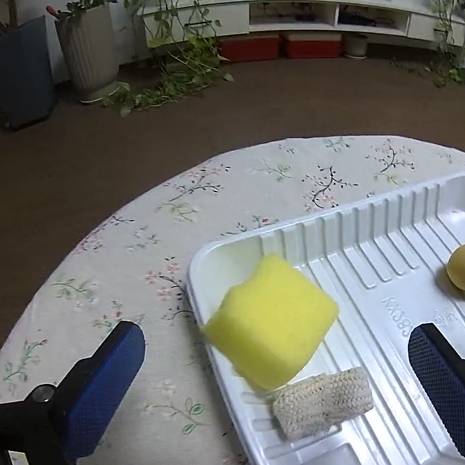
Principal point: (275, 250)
Determine the 3D coordinates of the long yellow foam sponge in the camera frame, defined as x right, y forward, z up, and express them in centimetres.
Answer:
(-0.2, 15.0, -4.3)
